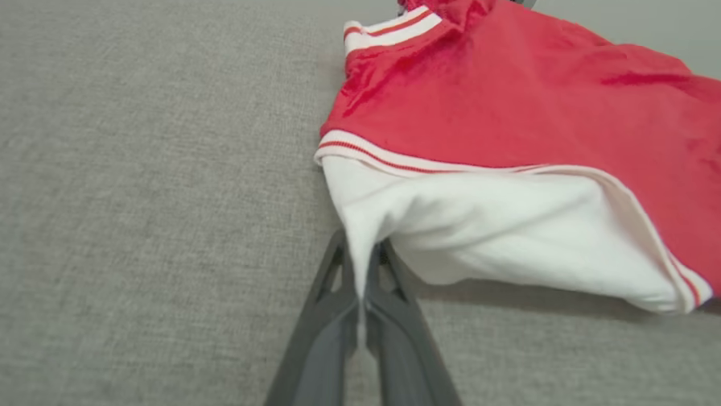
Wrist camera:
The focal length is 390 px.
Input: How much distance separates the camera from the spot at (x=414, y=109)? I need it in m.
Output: Depth: 0.201 m.
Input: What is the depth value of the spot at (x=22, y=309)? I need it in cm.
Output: That's 10.6 cm.
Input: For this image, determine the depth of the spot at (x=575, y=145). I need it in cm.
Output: Estimated at 20.0 cm.
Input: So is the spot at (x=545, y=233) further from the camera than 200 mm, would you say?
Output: No
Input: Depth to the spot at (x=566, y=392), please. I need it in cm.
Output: About 12.1 cm from the camera.
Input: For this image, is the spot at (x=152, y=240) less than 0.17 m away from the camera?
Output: Yes
